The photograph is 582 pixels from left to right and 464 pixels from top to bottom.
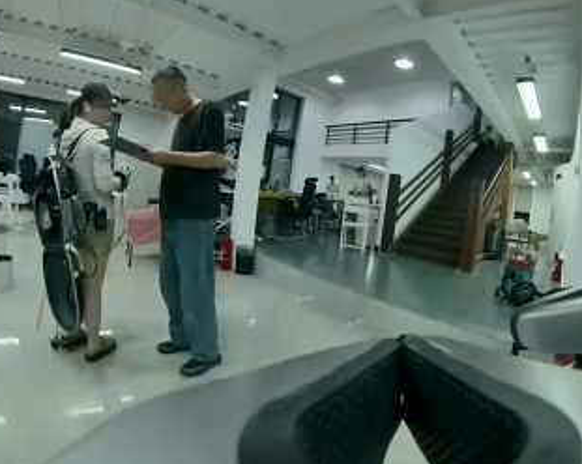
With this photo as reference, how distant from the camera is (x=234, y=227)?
11.815ft

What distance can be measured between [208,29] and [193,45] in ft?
3.276

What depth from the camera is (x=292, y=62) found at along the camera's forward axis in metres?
3.018

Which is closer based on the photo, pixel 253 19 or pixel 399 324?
pixel 399 324

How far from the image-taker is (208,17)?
255.6 centimetres

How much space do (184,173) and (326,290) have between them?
1697mm

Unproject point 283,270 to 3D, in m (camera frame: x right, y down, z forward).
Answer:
(-0.087, 0.413, 3.195)

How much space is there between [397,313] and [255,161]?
241.6cm

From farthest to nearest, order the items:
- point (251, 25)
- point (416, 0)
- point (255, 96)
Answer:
point (255, 96), point (251, 25), point (416, 0)

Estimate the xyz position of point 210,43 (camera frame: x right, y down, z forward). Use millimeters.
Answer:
(-1169, -2299, 3329)

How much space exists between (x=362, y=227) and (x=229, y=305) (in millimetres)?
2207

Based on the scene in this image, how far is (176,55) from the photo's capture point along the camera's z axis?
3746mm

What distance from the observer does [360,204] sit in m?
3.916

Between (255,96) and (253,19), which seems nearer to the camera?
(253,19)

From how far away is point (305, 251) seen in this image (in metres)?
3.826

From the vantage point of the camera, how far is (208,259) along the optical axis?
1.644m

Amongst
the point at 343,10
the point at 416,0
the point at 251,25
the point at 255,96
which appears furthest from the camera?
the point at 255,96

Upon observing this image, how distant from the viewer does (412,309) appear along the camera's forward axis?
2.049 meters

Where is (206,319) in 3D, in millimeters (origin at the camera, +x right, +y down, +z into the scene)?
(-487, 487, 1681)

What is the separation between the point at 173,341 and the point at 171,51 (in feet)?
12.142

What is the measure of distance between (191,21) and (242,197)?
1980 millimetres

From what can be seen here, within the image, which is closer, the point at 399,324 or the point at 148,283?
the point at 399,324

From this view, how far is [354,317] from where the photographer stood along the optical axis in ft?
7.977
